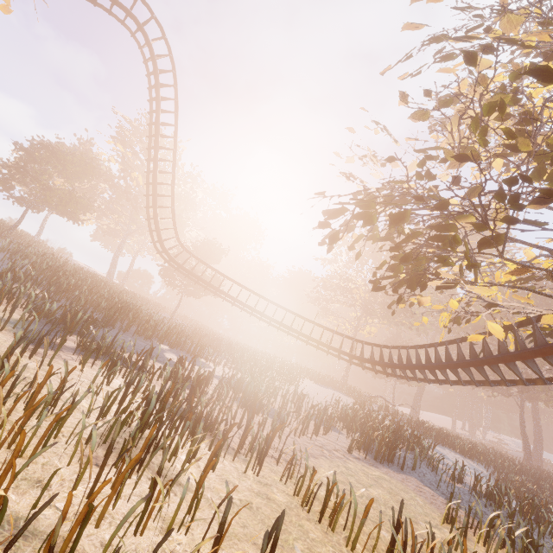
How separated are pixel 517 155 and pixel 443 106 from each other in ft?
39.0

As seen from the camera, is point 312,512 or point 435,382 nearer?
point 312,512

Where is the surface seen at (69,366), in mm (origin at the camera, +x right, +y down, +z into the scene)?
(-6262, 2732, 8367)

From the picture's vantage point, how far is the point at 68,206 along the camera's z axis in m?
30.1

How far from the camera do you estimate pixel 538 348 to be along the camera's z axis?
358 inches

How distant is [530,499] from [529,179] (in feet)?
56.0

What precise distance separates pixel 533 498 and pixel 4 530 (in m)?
20.4

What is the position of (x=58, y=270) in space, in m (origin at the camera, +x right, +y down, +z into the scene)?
(-13.99, -0.36, 17.73)

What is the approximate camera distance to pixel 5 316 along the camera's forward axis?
976 cm

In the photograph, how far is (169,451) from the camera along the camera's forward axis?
6.34 meters

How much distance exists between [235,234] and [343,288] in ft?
137

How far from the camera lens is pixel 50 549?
2760 millimetres

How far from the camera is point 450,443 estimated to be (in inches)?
1036

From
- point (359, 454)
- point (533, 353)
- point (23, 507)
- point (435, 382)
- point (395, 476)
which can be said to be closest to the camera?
point (23, 507)

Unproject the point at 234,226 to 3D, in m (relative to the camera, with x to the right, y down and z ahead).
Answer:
(-10.42, -12.35, 68.75)

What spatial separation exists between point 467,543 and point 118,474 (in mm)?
9959

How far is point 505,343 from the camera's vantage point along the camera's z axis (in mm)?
11727

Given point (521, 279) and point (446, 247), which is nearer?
point (446, 247)

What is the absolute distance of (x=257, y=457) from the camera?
7.52 metres

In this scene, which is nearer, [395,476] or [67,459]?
[67,459]

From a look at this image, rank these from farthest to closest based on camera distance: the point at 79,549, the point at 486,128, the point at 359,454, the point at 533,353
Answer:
1. the point at 359,454
2. the point at 533,353
3. the point at 486,128
4. the point at 79,549

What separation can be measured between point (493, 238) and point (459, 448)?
27699 millimetres

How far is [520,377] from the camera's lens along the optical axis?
35.0 feet
